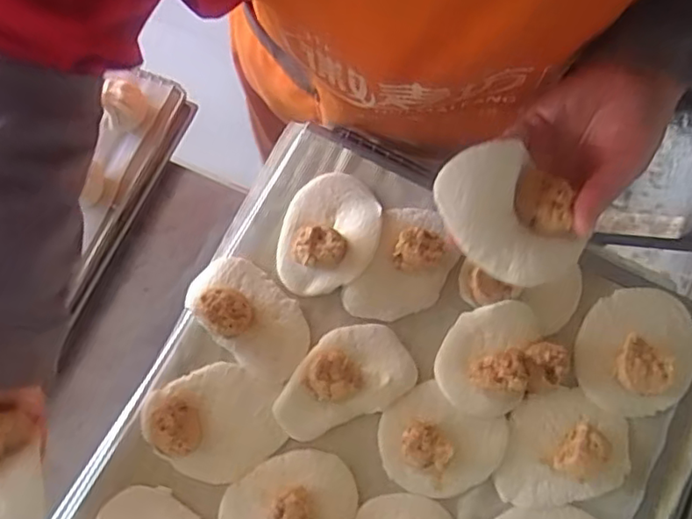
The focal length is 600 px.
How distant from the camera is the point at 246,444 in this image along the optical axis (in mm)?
483

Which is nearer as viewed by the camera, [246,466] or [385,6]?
[385,6]

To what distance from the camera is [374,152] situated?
1.851ft

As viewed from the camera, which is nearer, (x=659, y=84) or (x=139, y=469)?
(x=659, y=84)

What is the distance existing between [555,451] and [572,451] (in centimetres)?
1.9

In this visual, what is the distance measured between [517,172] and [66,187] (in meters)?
0.30

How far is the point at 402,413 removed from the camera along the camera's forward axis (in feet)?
1.59

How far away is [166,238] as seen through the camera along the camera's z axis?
674 mm

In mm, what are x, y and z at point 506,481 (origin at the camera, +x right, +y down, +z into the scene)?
(125, 173, 471)

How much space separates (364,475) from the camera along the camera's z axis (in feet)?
1.58

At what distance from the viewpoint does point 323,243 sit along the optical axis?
1.644 ft

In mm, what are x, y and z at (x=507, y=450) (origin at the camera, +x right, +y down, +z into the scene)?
(127, 150, 477)

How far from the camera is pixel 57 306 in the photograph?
0.44 meters

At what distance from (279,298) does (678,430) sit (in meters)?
0.34

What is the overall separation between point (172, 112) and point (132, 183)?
0.294ft

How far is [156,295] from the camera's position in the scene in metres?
0.65

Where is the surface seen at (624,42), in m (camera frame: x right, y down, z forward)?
(0.174, -0.136, 0.379)

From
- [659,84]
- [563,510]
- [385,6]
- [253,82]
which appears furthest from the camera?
[253,82]

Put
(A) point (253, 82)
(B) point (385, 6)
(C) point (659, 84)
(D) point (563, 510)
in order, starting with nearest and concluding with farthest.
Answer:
(B) point (385, 6), (C) point (659, 84), (D) point (563, 510), (A) point (253, 82)

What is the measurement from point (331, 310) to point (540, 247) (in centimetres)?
20.2

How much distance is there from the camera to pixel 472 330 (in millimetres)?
503

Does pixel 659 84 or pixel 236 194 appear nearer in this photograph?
pixel 659 84

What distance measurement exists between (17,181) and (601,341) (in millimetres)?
454
